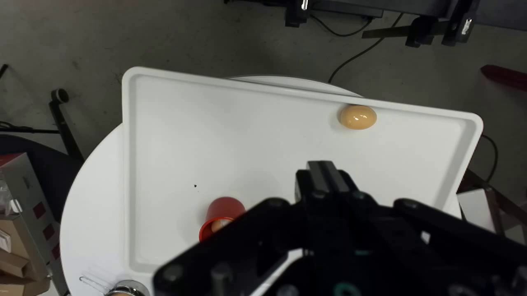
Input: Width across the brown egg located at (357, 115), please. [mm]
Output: 44
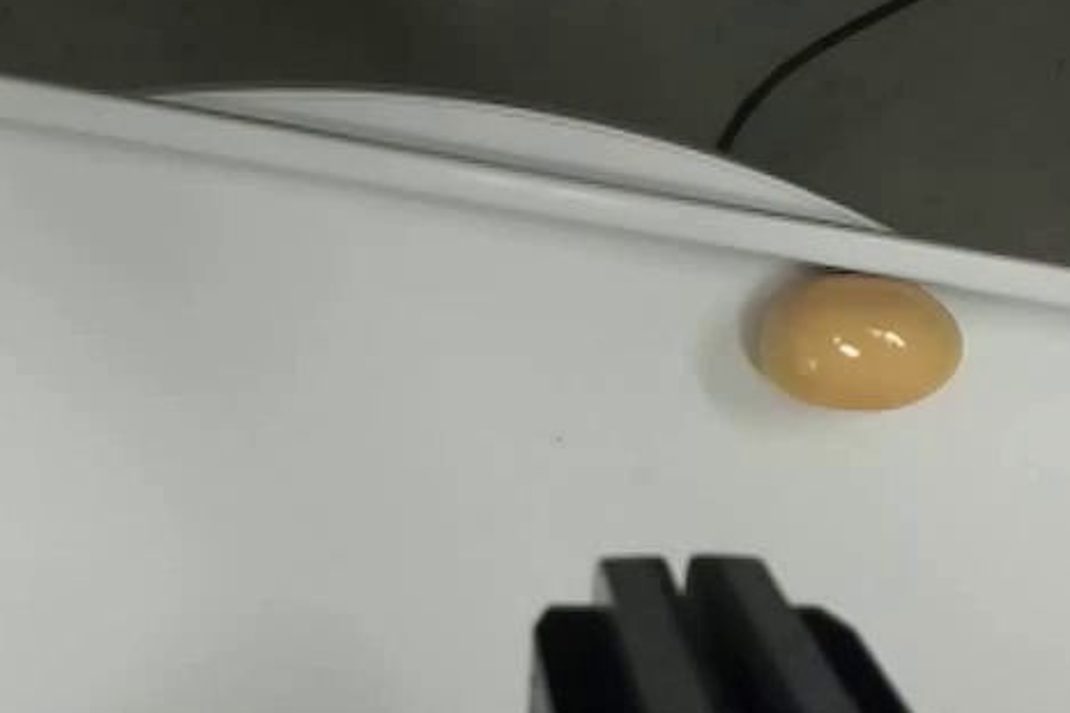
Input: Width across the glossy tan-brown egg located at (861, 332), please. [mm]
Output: 45
